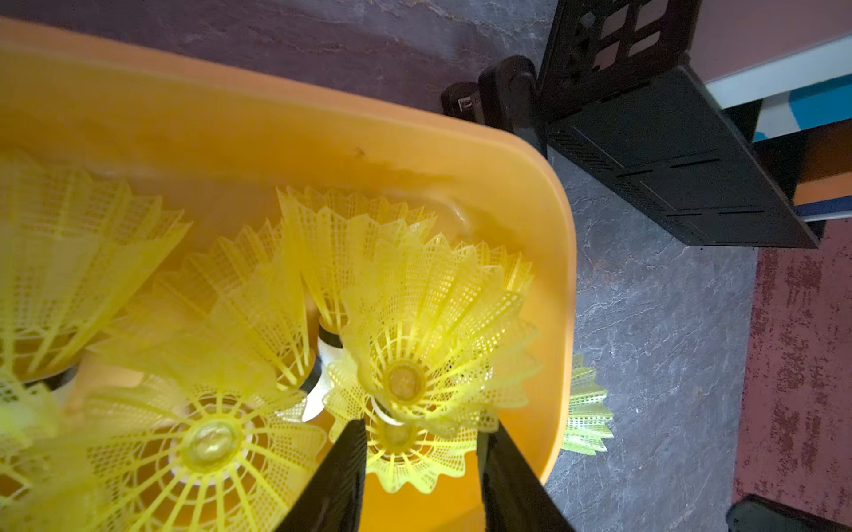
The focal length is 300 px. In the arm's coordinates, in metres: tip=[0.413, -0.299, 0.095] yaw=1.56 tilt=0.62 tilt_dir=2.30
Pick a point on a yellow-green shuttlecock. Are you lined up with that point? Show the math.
Yellow-green shuttlecock: at (587, 431)
Going straight down, the gripper lands at: (355, 353)
Offset right in the picture ≈ 0.126 m
Offset up in the picture ≈ -0.050 m
Picture right, in the arm's axes = (cos(yaw), sin(yaw)) = (cos(1.56), sin(1.56)) = (0.011, 1.000)
Picture up, in the arm's axes = (-sin(yaw), cos(yaw)) = (-1.000, 0.011)
Move = offset right × picture right + offset up × picture up = 0.126 × (0.011, 1.000) + (-0.050) × (-1.000, 0.011) = (0.051, 0.125) m
Target = tip + move = (0.413, -0.299) + (0.051, 0.125) = (0.464, -0.174) m
Length of the move = √(0.051² + 0.125²) = 0.135 m
Lined up (within 0.02 m)? 0.135 ≥ 0.02, so no
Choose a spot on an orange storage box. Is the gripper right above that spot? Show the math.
Orange storage box: at (211, 134)
Going straight down, the gripper lands at: (355, 353)
Offset right in the picture ≈ -0.056 m
Offset up in the picture ≈ 0.089 m
Picture right, in the arm's axes = (cos(yaw), sin(yaw)) = (cos(1.56), sin(1.56)) = (0.011, 1.000)
Picture up, in the arm's axes = (-sin(yaw), cos(yaw)) = (-1.000, 0.011)
Move = offset right × picture right + offset up × picture up = -0.056 × (0.011, 1.000) + 0.089 × (-1.000, 0.011) = (-0.090, -0.055) m
Target = tip + move = (0.413, -0.299) + (-0.090, -0.055) = (0.323, -0.354) m
Length of the move = √((-0.090)² + (-0.055)²) = 0.105 m
Lined up (within 0.02 m)? 0.105 ≥ 0.02, so no
